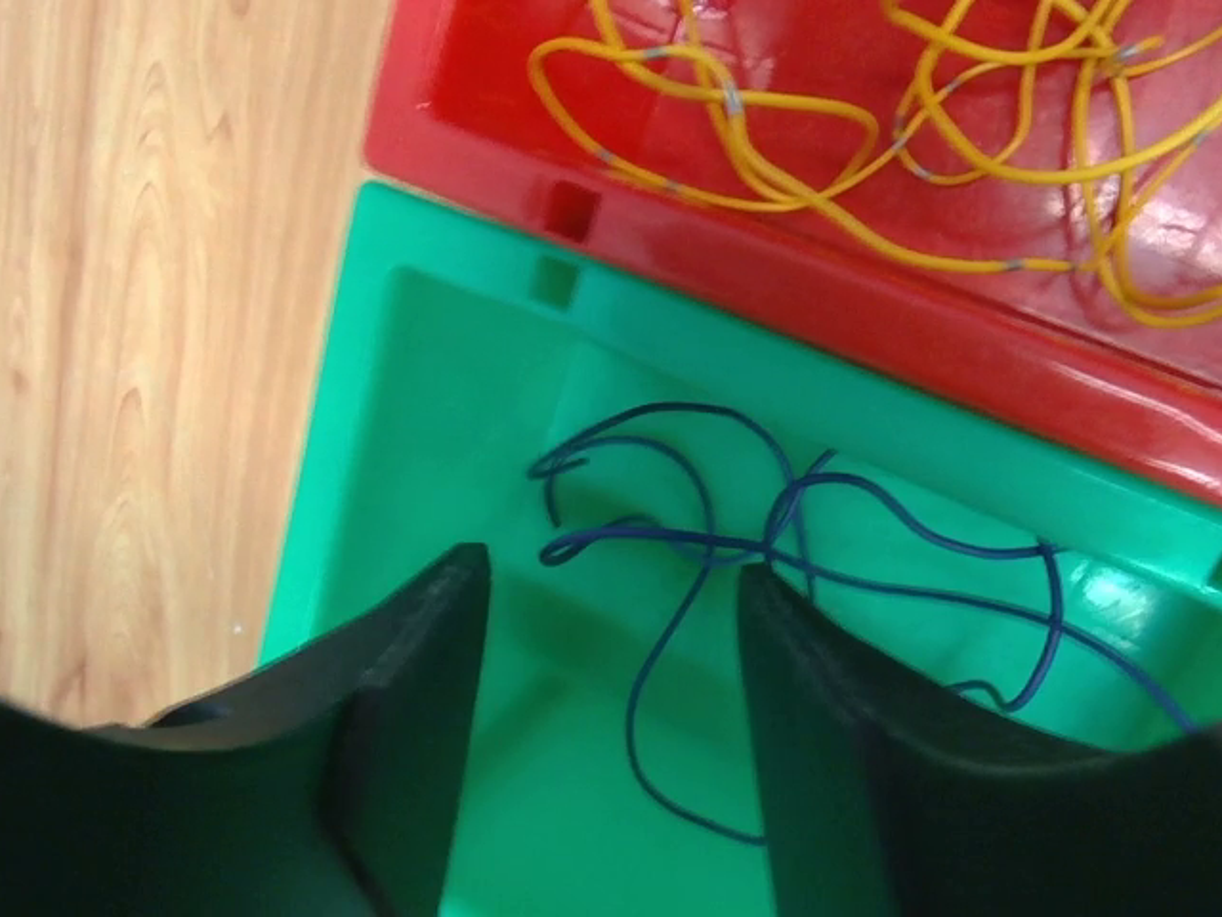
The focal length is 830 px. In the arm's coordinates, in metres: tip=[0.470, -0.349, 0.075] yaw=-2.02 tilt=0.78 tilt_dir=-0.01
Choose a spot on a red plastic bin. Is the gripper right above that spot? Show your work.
Red plastic bin: at (1194, 405)
Where the gripper would land: (694, 513)
Offset right in the picture ≈ 0.079 m
Offset up in the picture ≈ 0.037 m
Picture right, in the arm's axes = (cos(yaw), sin(yaw)) = (cos(-2.02), sin(-2.02)) = (-0.434, -0.901)
Picture up, in the arm's axes = (-sin(yaw), cos(yaw)) = (0.901, -0.434)
Move = offset right * picture right + offset up * picture up = 0.079 * (-0.434, -0.901) + 0.037 * (0.901, -0.434) = (-0.001, -0.087) m
Goal = tip + move = (0.470, -0.349) + (-0.001, -0.087) = (0.469, -0.436) m
Distance to move = sqrt((-0.001)^2 + (-0.087)^2) = 0.087 m
Lined up (within 0.02 m)? 0.087 >= 0.02, so no
